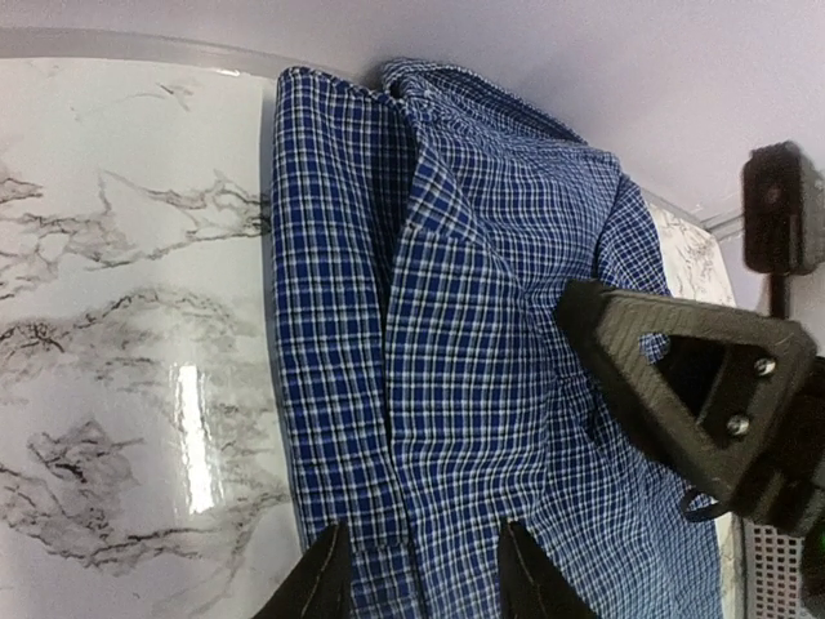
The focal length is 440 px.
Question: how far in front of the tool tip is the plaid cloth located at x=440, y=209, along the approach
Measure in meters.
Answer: 0.095 meters

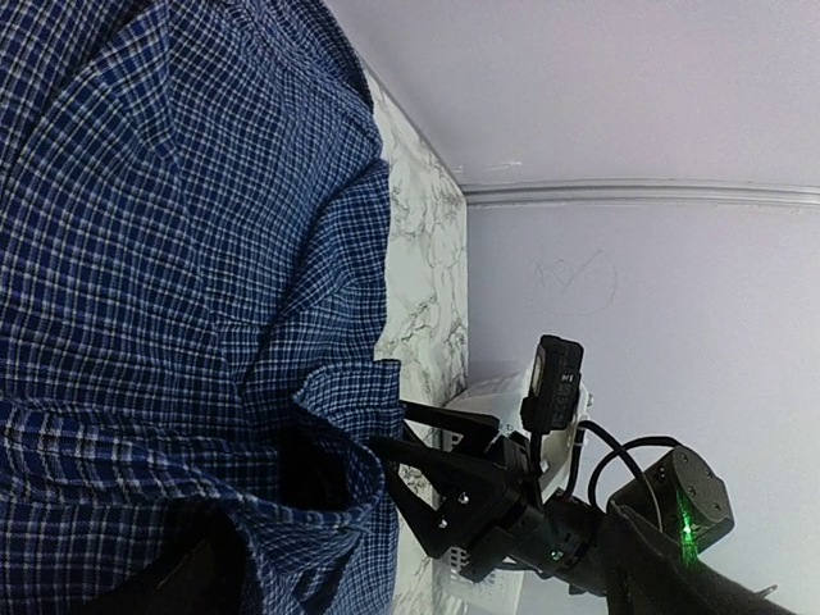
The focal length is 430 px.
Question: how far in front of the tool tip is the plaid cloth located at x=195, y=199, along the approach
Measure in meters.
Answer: 0.098 meters

